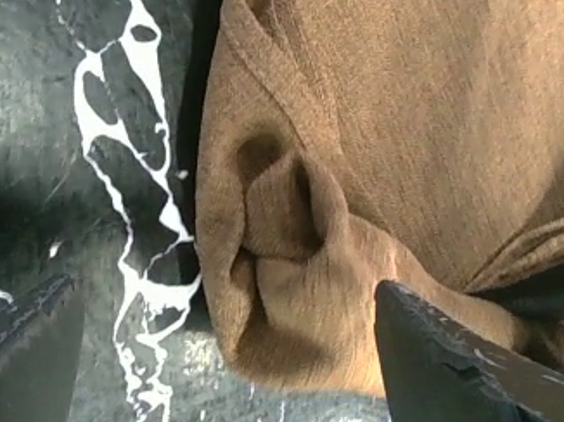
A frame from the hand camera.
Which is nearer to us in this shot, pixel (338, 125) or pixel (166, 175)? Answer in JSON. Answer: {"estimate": "pixel (166, 175)"}
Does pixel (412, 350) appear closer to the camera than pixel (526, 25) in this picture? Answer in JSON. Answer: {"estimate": true}
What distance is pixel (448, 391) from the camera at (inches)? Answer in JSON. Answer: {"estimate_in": 3.9}
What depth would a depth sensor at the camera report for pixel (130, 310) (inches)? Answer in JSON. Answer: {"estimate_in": 6.9}
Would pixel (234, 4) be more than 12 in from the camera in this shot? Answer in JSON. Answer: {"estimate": false}
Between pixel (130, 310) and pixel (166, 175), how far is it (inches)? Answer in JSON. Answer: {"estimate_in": 1.4}
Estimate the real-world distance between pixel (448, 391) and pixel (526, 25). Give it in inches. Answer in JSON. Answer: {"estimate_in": 7.9}
